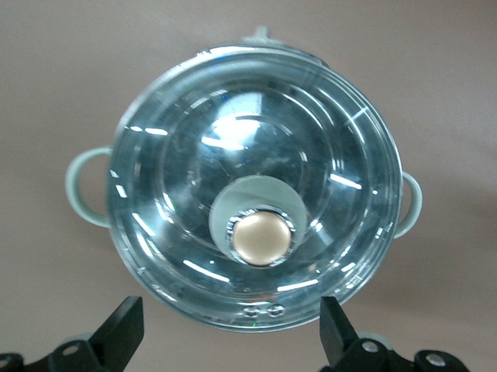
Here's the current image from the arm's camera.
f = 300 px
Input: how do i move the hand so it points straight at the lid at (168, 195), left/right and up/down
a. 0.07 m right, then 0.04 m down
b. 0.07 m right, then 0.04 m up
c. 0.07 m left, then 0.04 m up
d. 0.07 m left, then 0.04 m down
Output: c.
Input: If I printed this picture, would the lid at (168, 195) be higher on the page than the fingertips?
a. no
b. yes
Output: b.
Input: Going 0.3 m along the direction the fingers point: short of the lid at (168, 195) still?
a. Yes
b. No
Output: b.
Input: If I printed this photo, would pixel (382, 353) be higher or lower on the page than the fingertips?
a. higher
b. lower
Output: b.
